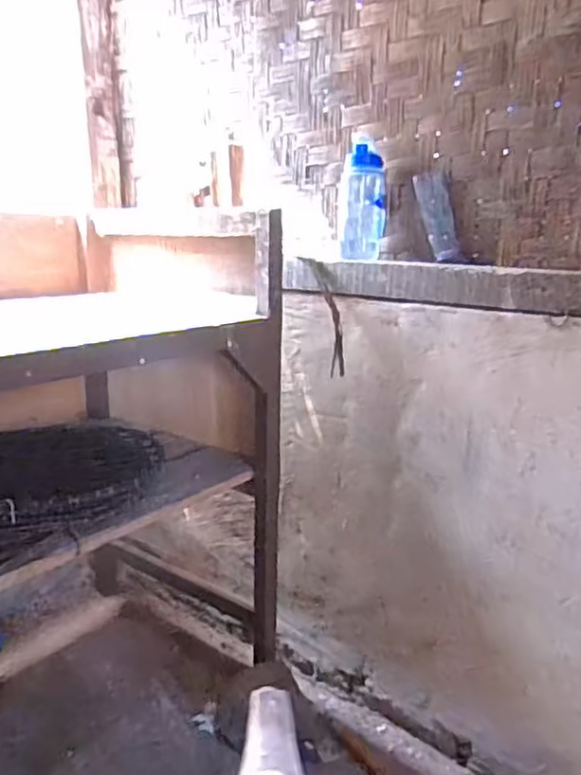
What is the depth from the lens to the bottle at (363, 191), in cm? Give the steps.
Edges: (363, 136), (362, 260)
Real size across the line of sight ≈ 22.1 cm
Apparent size = √((363 - 362)² + (260 - 136)²) = 124 px
Focal length ≈ 620 px
Depth = focal length × real size / apparent size = 620 × 22.1 / 124 = 110.5 cm
